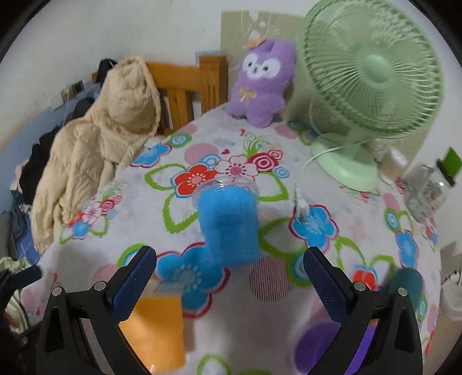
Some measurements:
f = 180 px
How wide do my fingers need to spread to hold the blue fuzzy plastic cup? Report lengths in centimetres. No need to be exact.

6 centimeters

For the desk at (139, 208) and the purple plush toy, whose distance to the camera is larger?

The purple plush toy

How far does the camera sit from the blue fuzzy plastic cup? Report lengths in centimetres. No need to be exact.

16 centimeters

